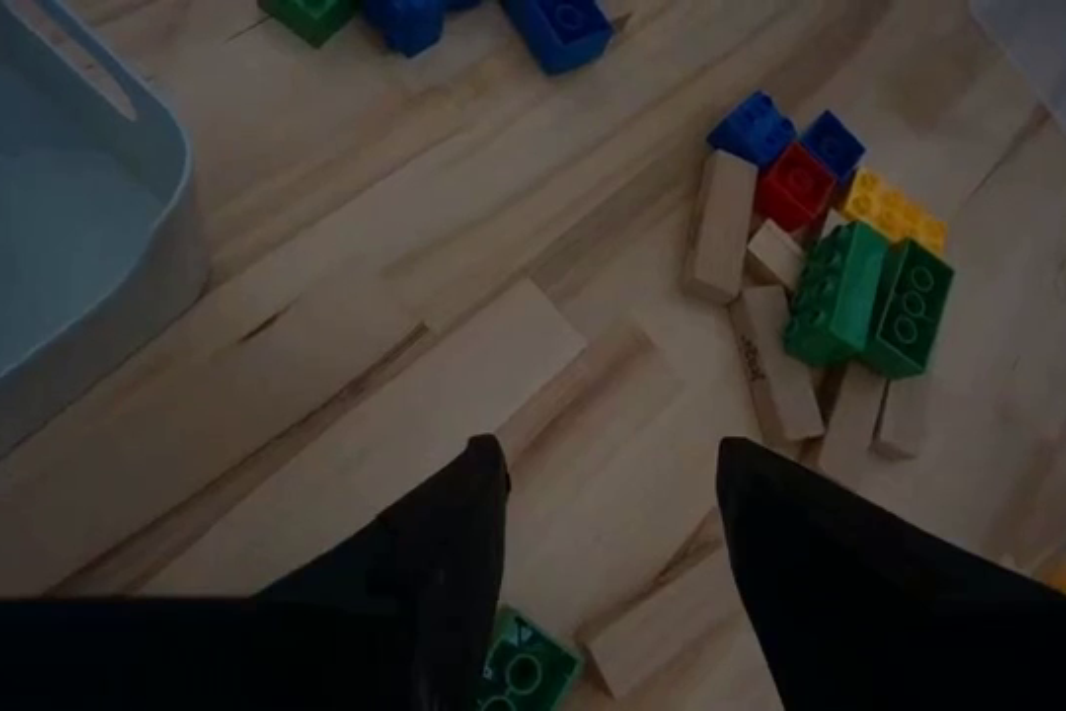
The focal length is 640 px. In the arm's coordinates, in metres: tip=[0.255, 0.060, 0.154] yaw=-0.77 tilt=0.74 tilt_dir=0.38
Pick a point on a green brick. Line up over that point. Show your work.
Green brick: at (826, 332)
Where the gripper would land: (447, 526)
Offset right in the image ≈ 0.153 m
Offset up in the image ≈ 0.083 m
Image right, in the arm's axes = (cos(yaw), sin(yaw)) = (cos(-0.77), sin(-0.77)) = (0.718, -0.696)
Image up, in the arm's axes = (-sin(yaw), cos(yaw)) = (0.696, 0.718)
Move = offset right × image right + offset up × image up = 0.153 × (0.718, -0.696) + 0.083 × (0.696, 0.718) = (0.168, -0.047) m
Goal = tip + move = (0.255, 0.060) + (0.168, -0.047) = (0.423, 0.013) m
Distance to move = √(0.168² + (-0.047)²) = 0.174 m
Lined up already (within 0.02 m)? 0.174 ≥ 0.02, so no
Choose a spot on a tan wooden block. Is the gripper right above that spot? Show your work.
Tan wooden block: at (725, 198)
Where the gripper would land: (447, 526)
Offset right in the image ≈ 0.125 m
Offset up in the image ≈ 0.159 m
Image right, in the arm's axes = (cos(yaw), sin(yaw)) = (cos(-0.77), sin(-0.77)) = (0.718, -0.696)
Image up, in the arm's axes = (-sin(yaw), cos(yaw)) = (0.696, 0.718)
Move = offset right × image right + offset up × image up = 0.125 × (0.718, -0.696) + 0.159 × (0.696, 0.718) = (0.200, 0.027) m
Goal = tip + move = (0.255, 0.060) + (0.200, 0.027) = (0.455, 0.087) m
Distance to move = √(0.200² + 0.027²) = 0.202 m
Lined up (within 0.02 m)? 0.202 ≥ 0.02, so no
